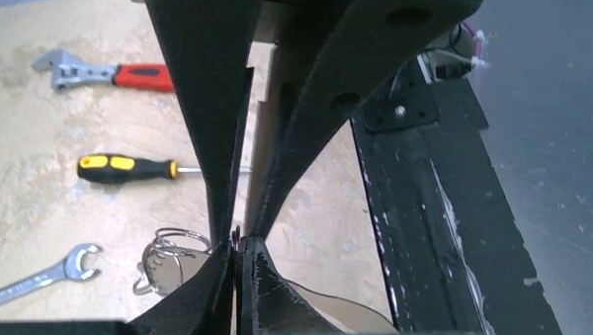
(1) Where along the depth axis is the surface at (136, 132), counting from the camera?
Solution: 45.3 cm.
(2) What depth would a depth sensor at the camera report for the surface at (133, 17)?
Solution: 56.5 cm.
(3) Identify the one closer to the camera: the surface at (15, 62) or the surface at (272, 113).
Solution: The surface at (272, 113).
(4) Need depth of the surface at (12, 138) from the camera.
Solution: 46.5 cm.
(5) Estimate the real-world distance between the surface at (12, 138) and the surface at (133, 17).
Solution: 22.5 cm.
(6) Camera distance of the surface at (49, 218)?
Solution: 40.3 cm.
(7) what depth is the surface at (362, 248) at
Solution: 36.4 cm.
